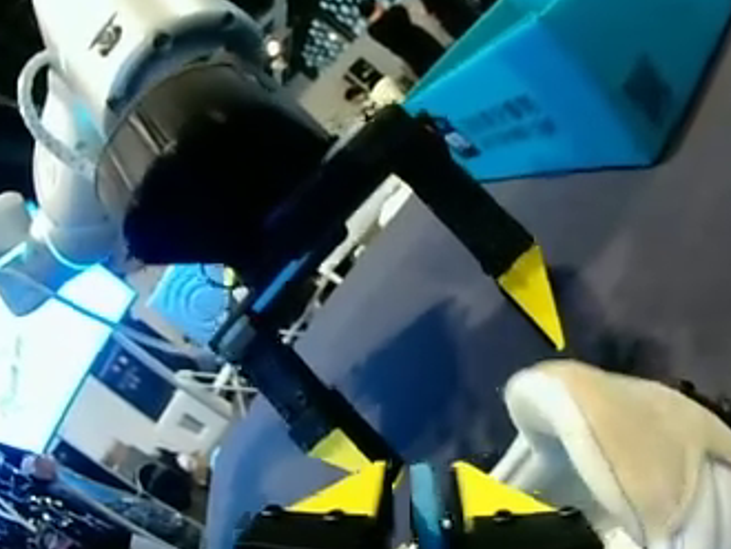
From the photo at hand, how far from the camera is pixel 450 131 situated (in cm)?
51.3

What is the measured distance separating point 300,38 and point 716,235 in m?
8.050

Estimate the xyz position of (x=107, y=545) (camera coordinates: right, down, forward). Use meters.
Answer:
(-0.923, 0.901, 1.225)

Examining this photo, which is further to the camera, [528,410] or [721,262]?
[721,262]

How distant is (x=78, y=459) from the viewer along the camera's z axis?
2577 mm

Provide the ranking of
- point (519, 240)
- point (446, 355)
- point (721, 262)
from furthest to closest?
point (446, 355)
point (721, 262)
point (519, 240)

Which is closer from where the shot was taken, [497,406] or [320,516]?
[320,516]

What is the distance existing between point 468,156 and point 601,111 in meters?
0.246

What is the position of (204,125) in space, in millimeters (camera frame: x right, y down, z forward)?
(-45, -41, 119)

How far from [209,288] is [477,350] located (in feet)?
9.764

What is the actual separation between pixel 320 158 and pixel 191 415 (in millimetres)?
4660

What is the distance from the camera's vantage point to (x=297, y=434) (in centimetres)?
18.8

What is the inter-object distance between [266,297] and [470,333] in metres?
0.223

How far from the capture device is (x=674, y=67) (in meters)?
0.288

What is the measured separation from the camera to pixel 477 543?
2.88 inches

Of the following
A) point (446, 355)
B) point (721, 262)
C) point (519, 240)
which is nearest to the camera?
point (519, 240)

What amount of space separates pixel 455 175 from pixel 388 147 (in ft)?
0.089

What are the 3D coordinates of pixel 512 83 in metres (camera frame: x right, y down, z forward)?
(0.116, -0.158, 0.344)

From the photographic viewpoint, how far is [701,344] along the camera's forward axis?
0.181 meters

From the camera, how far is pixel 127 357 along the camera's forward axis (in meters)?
4.108

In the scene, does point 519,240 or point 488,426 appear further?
point 488,426

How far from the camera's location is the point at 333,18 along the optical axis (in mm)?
6882

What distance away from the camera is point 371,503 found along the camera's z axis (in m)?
0.091
